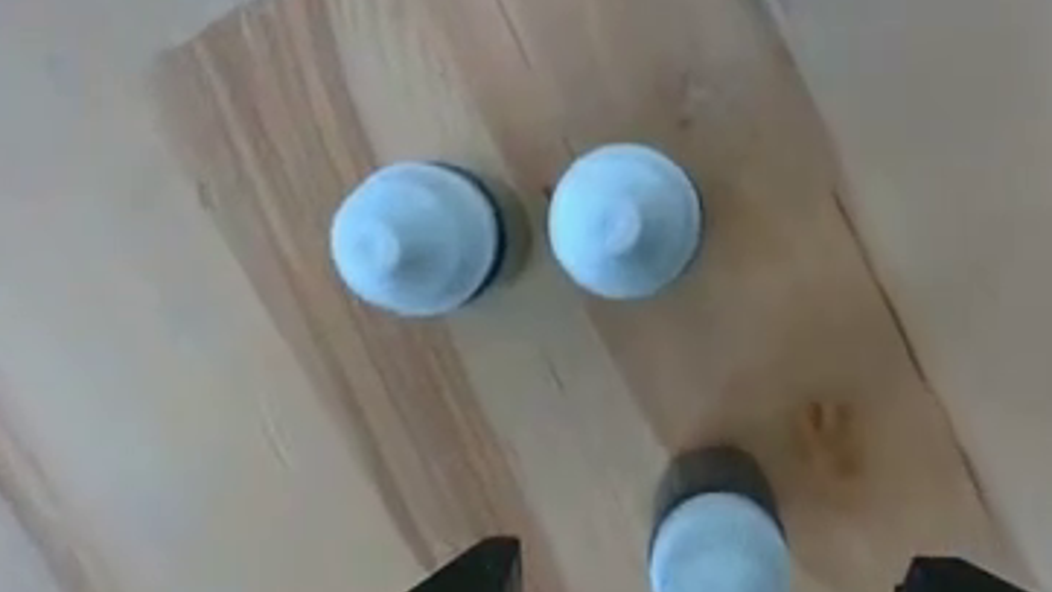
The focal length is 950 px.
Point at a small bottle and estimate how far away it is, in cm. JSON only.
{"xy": [415, 231], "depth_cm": 10.1}
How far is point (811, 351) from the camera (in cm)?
14.3
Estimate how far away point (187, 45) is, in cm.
13.7
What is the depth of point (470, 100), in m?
0.14
